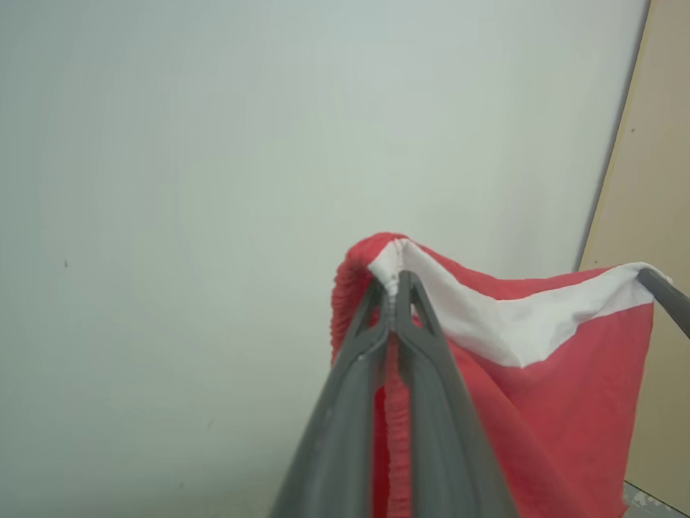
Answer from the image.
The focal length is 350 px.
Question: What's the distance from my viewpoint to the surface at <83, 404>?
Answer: about 47.6 cm

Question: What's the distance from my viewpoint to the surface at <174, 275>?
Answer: about 51.5 cm

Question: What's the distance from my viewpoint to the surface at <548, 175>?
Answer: about 99.9 cm

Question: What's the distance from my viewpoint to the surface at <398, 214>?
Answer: about 71.2 cm

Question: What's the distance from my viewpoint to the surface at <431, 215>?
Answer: about 76.4 cm

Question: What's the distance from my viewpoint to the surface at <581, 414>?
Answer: about 19.9 cm

